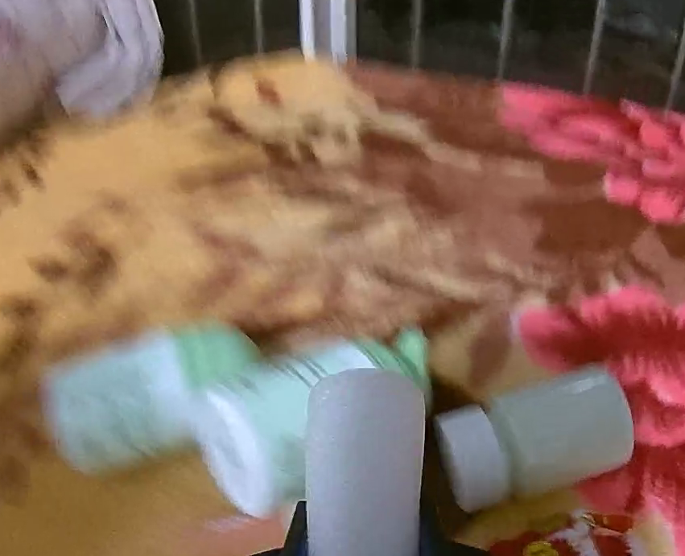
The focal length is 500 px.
The z-distance from the camera to the white cap at x=476, y=459 is 155 millimetres.
The range from the camera to the mint-green bottle at x=137, y=406 is 166 millimetres.
In camera coordinates, the surface at x=420, y=22 has a depth of 575 millimetres.
The surface at x=615, y=393 is at a depth of 157 millimetres.
A string stretched from the white cap at x=476, y=459 to the mint-green bottle at x=137, y=406 would measure 123 millimetres.
When the surface at x=142, y=4 and the surface at x=682, y=485 are compared by camera distance, the farther is the surface at x=142, y=4.
From where the picture was taken, the surface at x=83, y=327 is about 248 millimetres away.
distance from the surface at x=682, y=485 to the surface at x=420, y=22 is roughly 588 millimetres
